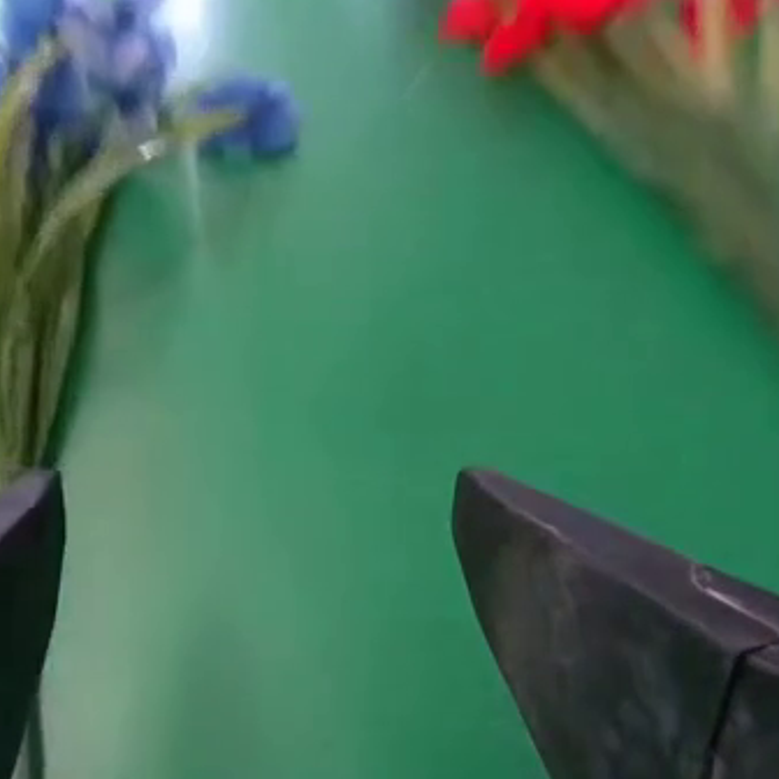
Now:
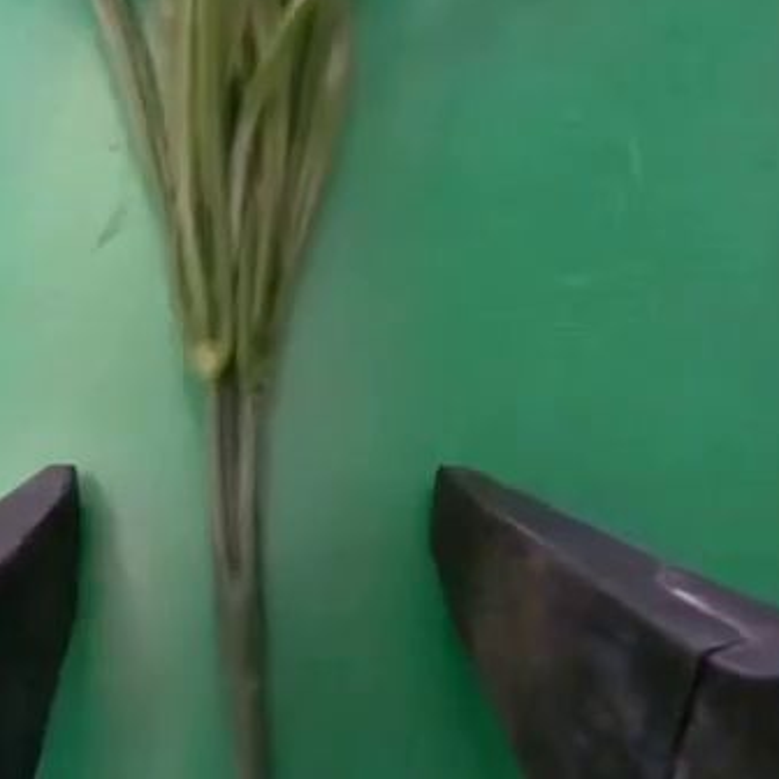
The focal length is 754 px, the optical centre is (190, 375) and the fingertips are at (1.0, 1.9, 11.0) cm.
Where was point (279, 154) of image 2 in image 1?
[28, 359]
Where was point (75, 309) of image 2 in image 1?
out of view
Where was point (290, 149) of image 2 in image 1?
[37, 355]
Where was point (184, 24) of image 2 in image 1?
out of view
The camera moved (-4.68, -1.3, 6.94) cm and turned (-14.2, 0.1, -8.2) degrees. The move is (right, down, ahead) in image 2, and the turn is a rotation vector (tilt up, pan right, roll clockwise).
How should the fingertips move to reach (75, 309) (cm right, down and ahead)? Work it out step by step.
In image 1: out of view, so can't triangulate
Estimated depth ~ 11.7 cm
Right of the camera = (x - centre x) * depth / focal length = (75 - 190) * 11.7 / 754 = -1.8 cm
Down from the camera = (y - centre y) * depth / focal length = (309 - 375) * 11.7 / 754 = -1.0 cm
Offset = (right, down, depth) - fingertips = (-1.8, -1.0, 11.7) - (1.0, 1.9, 11.0) = (-2.8, -2.9, 0.7) cm
Is that point where the fingertips would close? no
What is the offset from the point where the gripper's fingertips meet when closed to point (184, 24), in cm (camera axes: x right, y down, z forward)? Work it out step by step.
In image 1: out of view, so can't triangulate
Estimated depth ~ 11.8 cm
Right of the camera = (x - centre x) * depth / focal length = (184 - 190) * 11.8 / 754 = -0.1 cm
Down from the camera = (y - centre y) * depth / focal length = (24 - 375) * 11.8 / 754 = -5.5 cm
Offset = (right, down, depth) - fingertips = (-0.1, -5.5, 11.8) - (1.0, 1.9, 11.0) = (-1.1, -7.4, 0.8) cm
Is that point where the fingertips would close? no
